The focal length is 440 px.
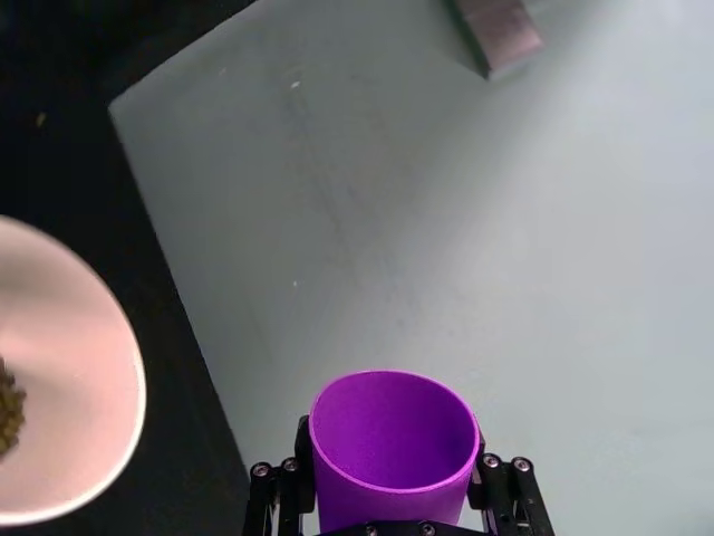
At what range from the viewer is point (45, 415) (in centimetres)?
23.4

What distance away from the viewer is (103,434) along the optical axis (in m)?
0.222

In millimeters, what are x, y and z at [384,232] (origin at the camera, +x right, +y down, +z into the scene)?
(47, -60, 738)

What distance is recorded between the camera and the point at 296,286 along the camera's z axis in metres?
0.757

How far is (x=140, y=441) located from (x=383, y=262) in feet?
1.559

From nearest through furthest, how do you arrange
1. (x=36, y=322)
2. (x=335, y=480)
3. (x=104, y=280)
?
1. (x=335, y=480)
2. (x=36, y=322)
3. (x=104, y=280)

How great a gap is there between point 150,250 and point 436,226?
17.54 inches

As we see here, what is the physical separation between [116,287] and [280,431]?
46.5cm

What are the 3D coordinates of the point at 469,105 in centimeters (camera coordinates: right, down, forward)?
(18.9, -27.2, 73.1)

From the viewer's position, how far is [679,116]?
2.230ft

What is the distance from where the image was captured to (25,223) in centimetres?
31.7

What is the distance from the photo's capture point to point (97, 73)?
2.331ft

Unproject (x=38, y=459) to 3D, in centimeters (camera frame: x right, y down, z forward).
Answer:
(-15.9, 9.5, 21.7)

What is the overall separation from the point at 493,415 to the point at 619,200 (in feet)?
1.291

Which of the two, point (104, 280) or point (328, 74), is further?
point (328, 74)

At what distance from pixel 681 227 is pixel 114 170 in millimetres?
780

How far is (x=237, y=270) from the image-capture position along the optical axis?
776mm

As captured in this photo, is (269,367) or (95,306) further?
(269,367)

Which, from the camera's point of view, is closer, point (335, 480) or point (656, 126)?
point (335, 480)

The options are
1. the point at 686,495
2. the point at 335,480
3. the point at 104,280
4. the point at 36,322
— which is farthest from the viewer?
the point at 686,495

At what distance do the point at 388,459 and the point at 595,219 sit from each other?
657 millimetres

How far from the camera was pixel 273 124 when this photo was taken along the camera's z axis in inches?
30.62

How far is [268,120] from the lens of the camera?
780mm
